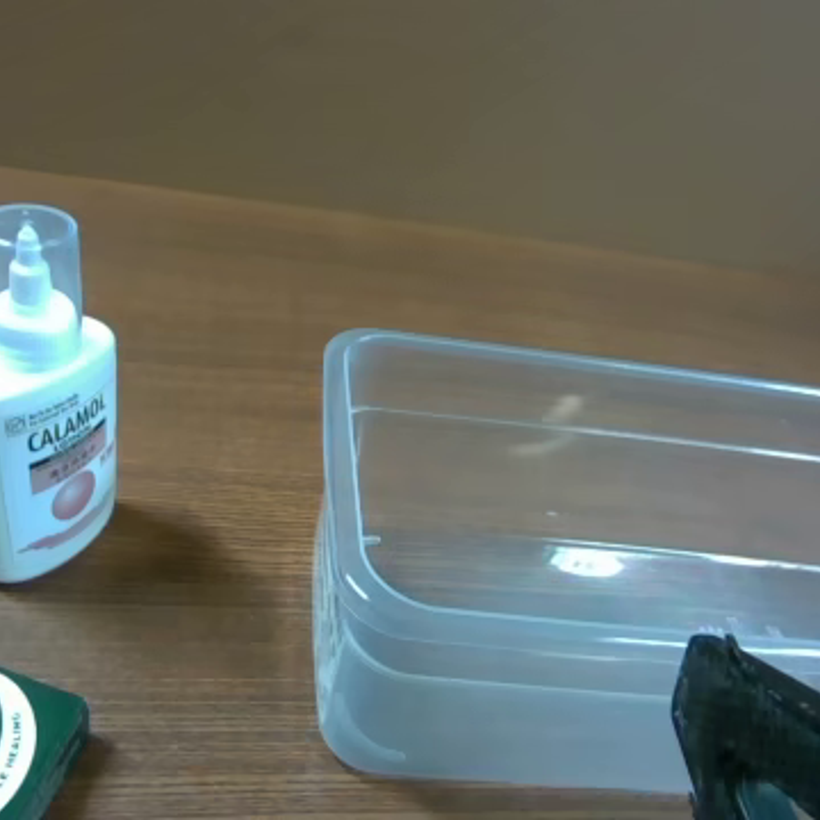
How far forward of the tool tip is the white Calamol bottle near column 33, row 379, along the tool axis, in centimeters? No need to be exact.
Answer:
14 cm along the approach axis.
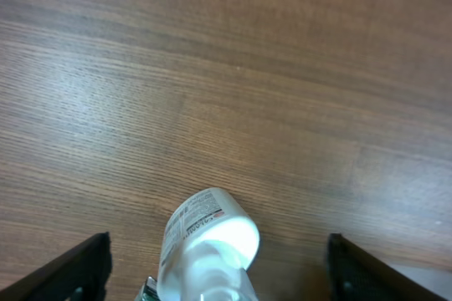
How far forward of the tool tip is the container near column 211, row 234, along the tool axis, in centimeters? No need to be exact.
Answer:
3 cm along the approach axis.
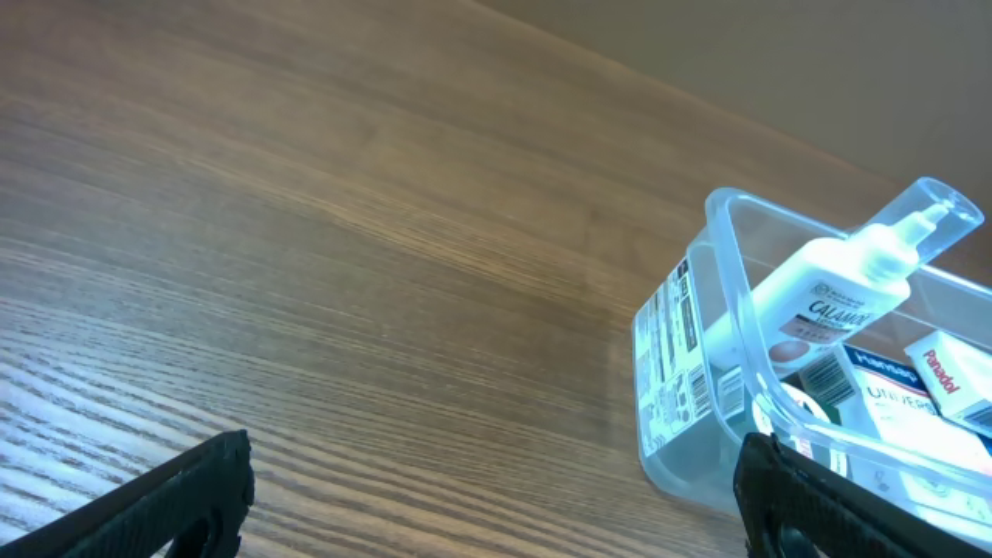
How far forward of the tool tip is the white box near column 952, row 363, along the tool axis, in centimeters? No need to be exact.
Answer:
16 cm along the approach axis.
